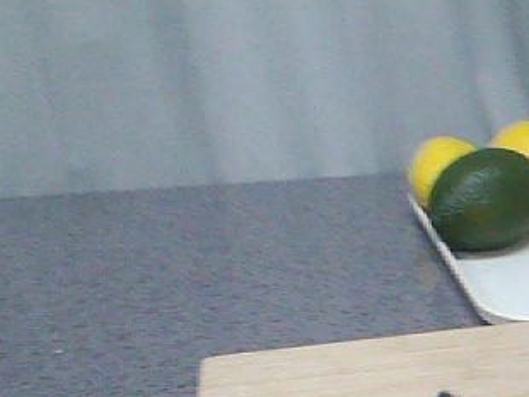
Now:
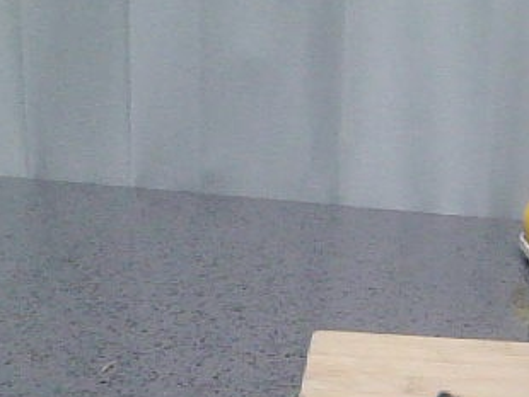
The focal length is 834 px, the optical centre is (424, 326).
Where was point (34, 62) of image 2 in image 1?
out of view
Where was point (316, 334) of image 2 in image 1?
[206, 363]
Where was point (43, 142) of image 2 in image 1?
out of view
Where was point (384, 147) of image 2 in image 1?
[258, 116]
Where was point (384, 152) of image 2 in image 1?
[259, 122]
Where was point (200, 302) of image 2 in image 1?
[82, 334]
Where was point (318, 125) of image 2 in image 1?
[183, 103]
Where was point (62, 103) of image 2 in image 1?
out of view
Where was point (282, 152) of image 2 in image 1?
[150, 137]
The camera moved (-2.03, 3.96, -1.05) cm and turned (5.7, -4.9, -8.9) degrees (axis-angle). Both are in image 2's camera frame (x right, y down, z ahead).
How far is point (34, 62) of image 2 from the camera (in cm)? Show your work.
In image 1: out of view, so can't triangulate
Estimated depth ≈ 70.9 cm
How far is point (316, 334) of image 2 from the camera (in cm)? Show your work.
In image 1: (206, 363)
Lens distortion: small
Corrected for the turn = (206, 363) rotated by (-5.7, 4.9, 8.9) degrees = (270, 417)
Disparity in y = 417 − 334 = 83 px
Pixels from centre = 417 − 326 = 91 px
Depth = (focal length × move down − pixels from centre × move ahead) ÷ disparity = (834 × 3.96 − 91 × (-1.05)) ÷ 83 = (3302.64 − (-95.55)) ÷ 83 = 3398.19 ÷ 83 = 40.9 cm
